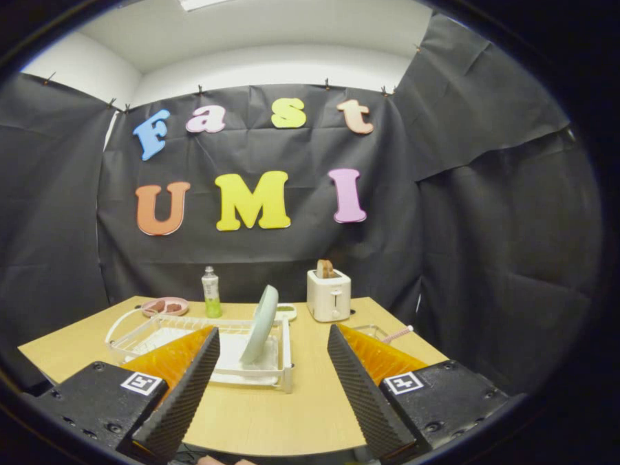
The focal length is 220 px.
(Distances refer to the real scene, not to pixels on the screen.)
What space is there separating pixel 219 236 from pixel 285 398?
33.35 inches

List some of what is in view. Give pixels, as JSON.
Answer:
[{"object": "pink spoon", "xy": [399, 333]}, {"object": "table", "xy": [257, 415]}, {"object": "plate", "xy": [260, 325]}]

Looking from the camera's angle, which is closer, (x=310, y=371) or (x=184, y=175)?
(x=310, y=371)

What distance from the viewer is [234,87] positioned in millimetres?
1016

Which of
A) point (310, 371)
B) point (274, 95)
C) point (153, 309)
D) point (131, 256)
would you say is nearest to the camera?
point (310, 371)

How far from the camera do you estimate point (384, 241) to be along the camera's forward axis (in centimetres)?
109.2

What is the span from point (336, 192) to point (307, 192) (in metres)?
0.14

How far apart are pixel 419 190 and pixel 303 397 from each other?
116.7 cm

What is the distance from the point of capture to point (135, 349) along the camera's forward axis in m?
0.35

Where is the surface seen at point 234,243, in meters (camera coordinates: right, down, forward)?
(-0.343, 0.059, 0.977)

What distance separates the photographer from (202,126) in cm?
96.9

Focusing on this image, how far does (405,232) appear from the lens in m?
1.08

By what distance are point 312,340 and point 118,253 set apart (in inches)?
42.28

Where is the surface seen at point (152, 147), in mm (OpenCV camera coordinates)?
(-850, -567, 914)

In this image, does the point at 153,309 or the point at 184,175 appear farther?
the point at 184,175

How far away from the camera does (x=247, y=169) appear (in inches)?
39.66

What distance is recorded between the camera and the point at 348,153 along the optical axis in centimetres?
109.9

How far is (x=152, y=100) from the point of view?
3.145 feet
